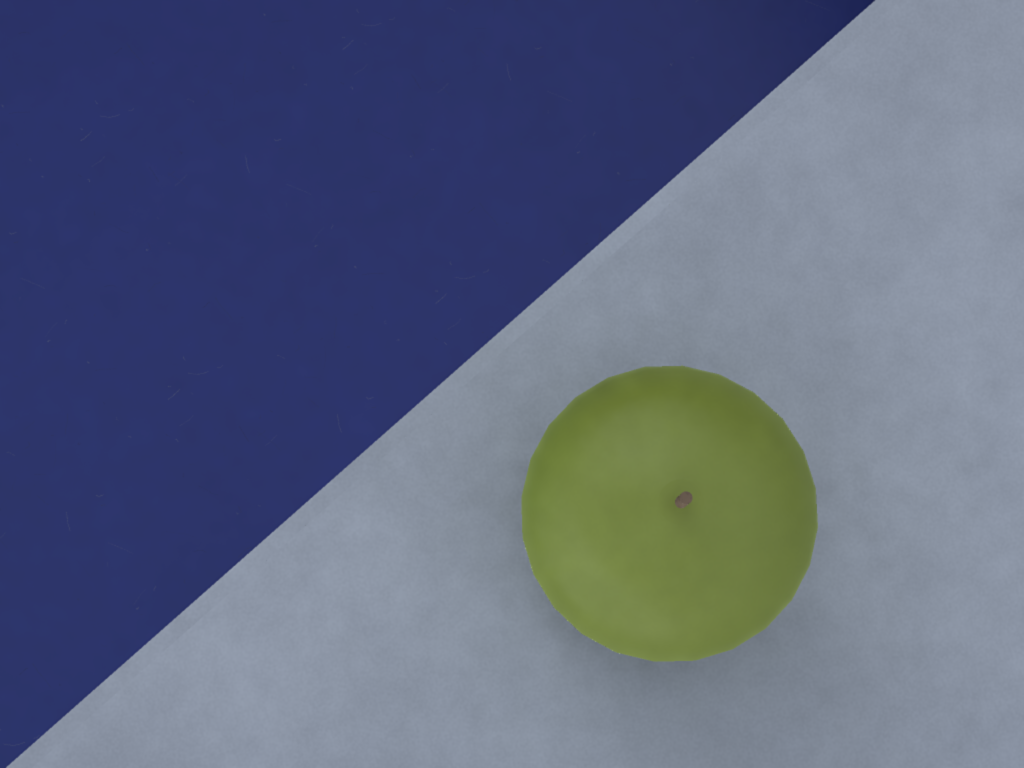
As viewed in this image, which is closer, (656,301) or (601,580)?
(601,580)

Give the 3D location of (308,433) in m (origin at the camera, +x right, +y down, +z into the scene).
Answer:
(-0.121, 0.029, 1.025)

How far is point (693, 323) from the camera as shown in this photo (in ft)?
1.349

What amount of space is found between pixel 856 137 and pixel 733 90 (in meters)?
0.652

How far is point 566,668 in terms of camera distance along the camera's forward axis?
0.399 m

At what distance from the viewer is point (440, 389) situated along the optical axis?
16.09 inches

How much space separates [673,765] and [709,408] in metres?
0.092

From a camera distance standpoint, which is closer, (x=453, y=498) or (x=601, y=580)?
(x=601, y=580)

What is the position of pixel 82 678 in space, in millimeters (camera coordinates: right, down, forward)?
(-249, 171, 1004)

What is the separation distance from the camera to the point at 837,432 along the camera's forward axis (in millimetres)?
407

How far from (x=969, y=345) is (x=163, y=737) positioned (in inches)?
8.24

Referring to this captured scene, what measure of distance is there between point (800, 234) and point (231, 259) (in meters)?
0.672

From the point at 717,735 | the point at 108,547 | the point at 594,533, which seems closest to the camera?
the point at 594,533

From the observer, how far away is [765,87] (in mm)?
1057

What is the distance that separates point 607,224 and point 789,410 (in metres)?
0.645

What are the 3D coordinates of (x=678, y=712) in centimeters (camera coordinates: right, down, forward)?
(3.8, 7.5, 39.7)

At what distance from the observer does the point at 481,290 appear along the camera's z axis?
40.88 inches

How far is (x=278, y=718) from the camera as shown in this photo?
0.397 metres

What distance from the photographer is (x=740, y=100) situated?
1.056 metres

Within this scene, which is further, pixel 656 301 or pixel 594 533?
pixel 656 301

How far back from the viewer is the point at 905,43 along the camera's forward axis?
42.1 centimetres

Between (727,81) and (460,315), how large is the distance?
21.8cm

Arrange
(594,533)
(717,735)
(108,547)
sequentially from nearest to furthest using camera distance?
(594,533), (717,735), (108,547)
